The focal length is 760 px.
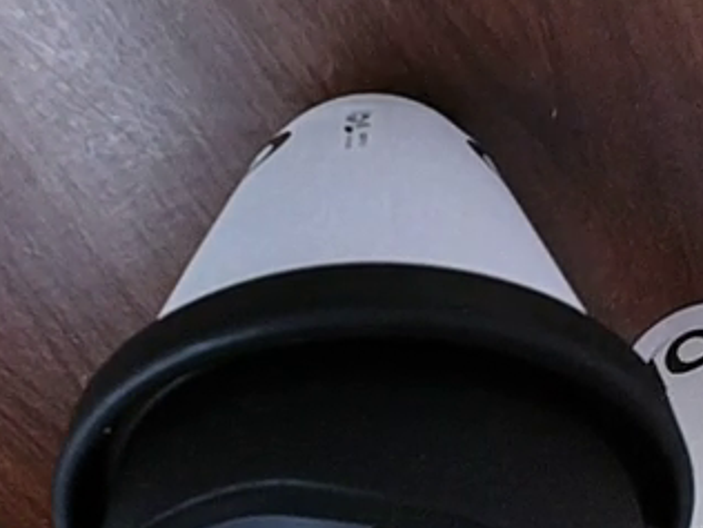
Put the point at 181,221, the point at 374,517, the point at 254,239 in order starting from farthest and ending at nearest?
1. the point at 181,221
2. the point at 254,239
3. the point at 374,517

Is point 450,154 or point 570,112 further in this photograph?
point 570,112

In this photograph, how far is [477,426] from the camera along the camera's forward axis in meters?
0.075

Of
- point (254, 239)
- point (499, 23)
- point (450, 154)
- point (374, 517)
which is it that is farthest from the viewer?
point (499, 23)

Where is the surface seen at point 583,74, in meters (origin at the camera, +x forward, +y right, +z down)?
(0.198, 0.064, -0.052)

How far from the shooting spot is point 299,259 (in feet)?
0.297

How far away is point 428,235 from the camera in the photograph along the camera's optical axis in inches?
3.79

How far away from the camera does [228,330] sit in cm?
7.8

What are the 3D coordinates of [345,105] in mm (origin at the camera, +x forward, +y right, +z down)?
(173, -1, -37)

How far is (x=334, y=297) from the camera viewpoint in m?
0.077

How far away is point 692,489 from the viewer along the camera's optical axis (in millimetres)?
93

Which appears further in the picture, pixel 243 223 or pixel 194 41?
pixel 194 41

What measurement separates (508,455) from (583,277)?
0.165 m

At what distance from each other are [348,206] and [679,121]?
0.141 metres

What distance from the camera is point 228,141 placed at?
0.208m

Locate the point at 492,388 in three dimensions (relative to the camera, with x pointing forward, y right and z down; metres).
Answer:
(0.079, 0.015, 0.013)

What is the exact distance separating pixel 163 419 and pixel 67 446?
0.051ft

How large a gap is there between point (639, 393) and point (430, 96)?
134 millimetres

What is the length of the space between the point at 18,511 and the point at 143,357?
0.826 ft

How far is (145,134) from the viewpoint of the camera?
8.17 inches

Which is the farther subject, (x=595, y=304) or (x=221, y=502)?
(x=595, y=304)

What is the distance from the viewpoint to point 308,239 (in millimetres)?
97
